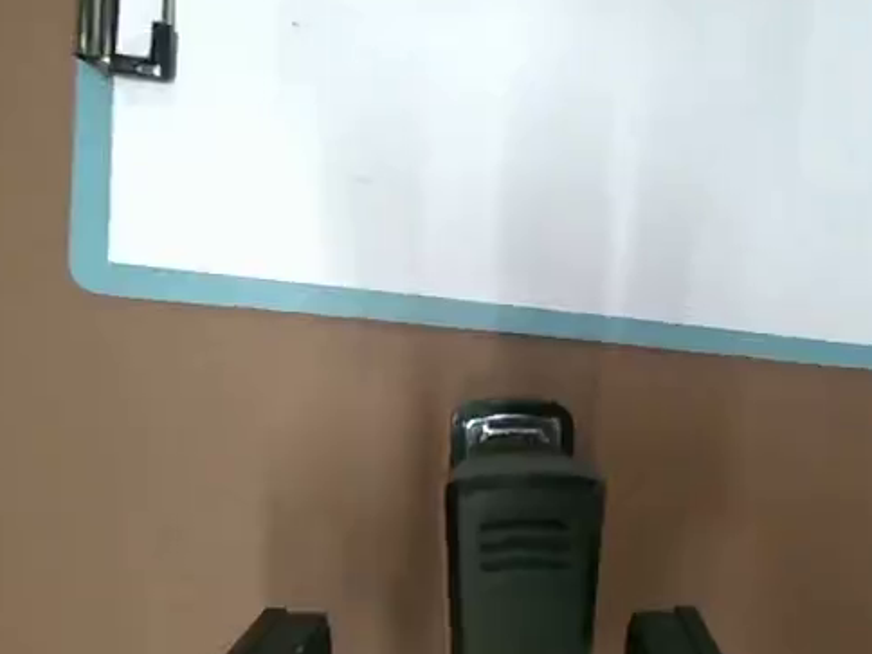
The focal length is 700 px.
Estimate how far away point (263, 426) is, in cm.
22.0
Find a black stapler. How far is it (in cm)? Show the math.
Position in the image: (523, 613)
Edge pixels: (449, 613), (593, 613)
Span in pixels = 593 - 449 = 144 px
True span ≈ 3.1 cm
Depth = focal length · true span / span in pixels = 700 · 3.1 / 144 = 15.1 cm
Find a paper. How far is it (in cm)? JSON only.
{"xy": [579, 143], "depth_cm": 21.6}
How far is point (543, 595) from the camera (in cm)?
14.9
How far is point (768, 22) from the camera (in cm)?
21.6
